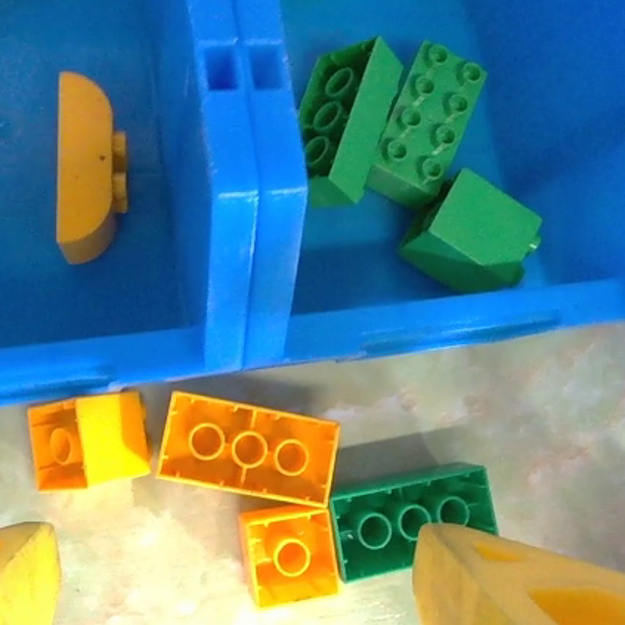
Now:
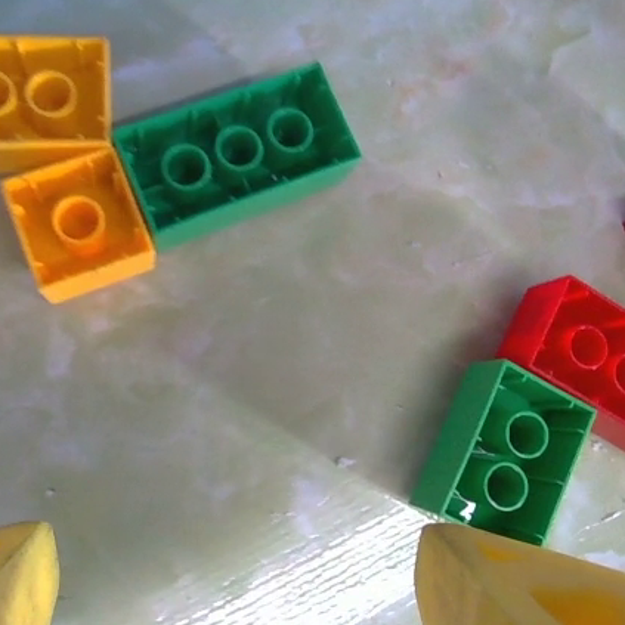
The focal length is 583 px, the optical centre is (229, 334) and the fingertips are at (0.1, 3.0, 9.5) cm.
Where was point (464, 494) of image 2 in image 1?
out of view
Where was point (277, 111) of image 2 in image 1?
[446, 498]
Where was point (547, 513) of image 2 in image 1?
out of view
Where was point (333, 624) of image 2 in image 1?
out of view
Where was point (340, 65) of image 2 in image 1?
[490, 435]
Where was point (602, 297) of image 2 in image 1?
out of view
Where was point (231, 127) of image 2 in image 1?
[411, 505]
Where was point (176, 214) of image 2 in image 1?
[361, 569]
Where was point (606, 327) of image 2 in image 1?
out of view
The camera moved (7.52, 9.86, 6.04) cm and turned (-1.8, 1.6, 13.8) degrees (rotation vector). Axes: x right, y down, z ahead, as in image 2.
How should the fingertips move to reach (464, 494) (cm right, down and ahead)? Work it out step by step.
In image 1: out of view, so can't triangulate
Depth by eye ≈ 16.6 cm
Right of the camera = (x - centre x) × depth / focal length = (464 - 229) × 16.6 / 583 = 6.7 cm
Down from the camera = (y - centre y) × depth / focal length = (494 - 334) × 16.6 / 583 = 4.6 cm
Offset = (right, down, depth) - fingertips = (6.7, 4.6, 16.6) - (0.1, 3.0, 9.5) = (6.6, 1.6, 7.1) cm
Would the fingertips close on that exact spot? no
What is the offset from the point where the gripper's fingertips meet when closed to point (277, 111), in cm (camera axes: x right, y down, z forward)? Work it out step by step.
In image 1: (446, 498)
Lens distortion: small
With the camera's turn undone = (446, 498) rotated by (1.8, -1.6, -13.8) degrees = (456, 424)
Parallax in y = 424 - 111 = 313 px
Pixels from centre = 424 - 334 = 90 px
Depth = (focal length × move down - pixels from centre × move ahead) / parallax = (583 × 9.86 - 90 × 6.04) / 313 = (5748.38 - 543.6) / 313 = 5204.78 / 313 = 16.6 cm
Right of the camera = (x - centre x) × depth / focal length = (277 - 229) × 16.6 / 583 = 1.4 cm
Down from the camera = (y - centre y) × depth / focal length = (111 - 334) × 16.6 / 583 = -6.3 cm
Offset = (right, down, depth) - fingertips = (1.4, -6.3, 16.6) - (0.1, 3.0, 9.5) = (1.3, -9.3, 7.1) cm
Would the fingertips close on that exact spot? no
